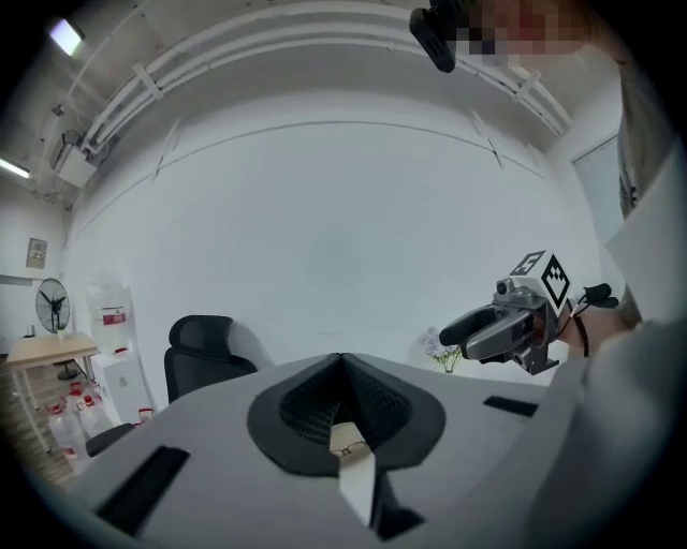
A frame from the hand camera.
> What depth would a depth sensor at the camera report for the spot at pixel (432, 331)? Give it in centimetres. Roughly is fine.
Its depth is about 61 cm.
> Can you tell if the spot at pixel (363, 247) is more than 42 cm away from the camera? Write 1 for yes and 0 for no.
1
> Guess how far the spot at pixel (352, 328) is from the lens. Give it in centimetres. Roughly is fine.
Its depth is about 63 cm.
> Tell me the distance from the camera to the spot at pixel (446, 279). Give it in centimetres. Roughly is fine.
65 cm, roughly.
